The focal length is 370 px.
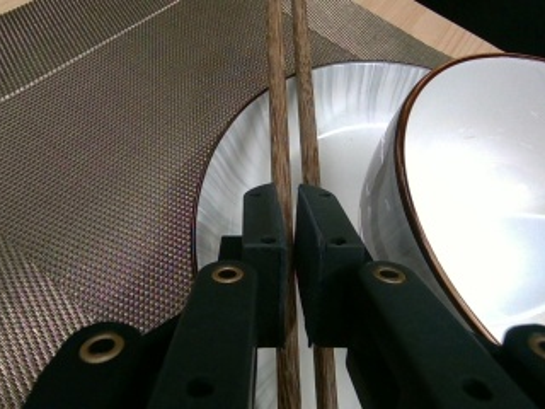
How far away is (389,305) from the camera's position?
2.53 inches

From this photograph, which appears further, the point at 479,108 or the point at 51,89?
the point at 51,89

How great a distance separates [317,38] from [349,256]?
190mm

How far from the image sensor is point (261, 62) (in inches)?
8.29

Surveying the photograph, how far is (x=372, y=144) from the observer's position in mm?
184

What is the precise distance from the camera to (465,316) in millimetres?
67

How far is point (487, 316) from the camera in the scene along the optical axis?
12.4 cm

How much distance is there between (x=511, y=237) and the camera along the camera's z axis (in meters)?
0.13

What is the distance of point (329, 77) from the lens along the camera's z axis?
0.563 feet

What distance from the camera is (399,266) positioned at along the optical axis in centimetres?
7.8

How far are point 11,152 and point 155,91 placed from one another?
7.2cm

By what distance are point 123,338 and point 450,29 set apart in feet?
0.95

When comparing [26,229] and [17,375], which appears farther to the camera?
[26,229]

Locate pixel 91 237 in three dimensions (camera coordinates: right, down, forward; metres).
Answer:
(-0.073, 0.013, 0.144)

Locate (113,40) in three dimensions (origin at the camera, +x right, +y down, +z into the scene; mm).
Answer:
(-88, -90, 198)

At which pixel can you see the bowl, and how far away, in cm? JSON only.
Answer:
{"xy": [506, 195], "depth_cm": 14.2}

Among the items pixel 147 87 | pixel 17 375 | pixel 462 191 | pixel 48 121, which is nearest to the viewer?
pixel 17 375

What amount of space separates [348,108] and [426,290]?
0.13m
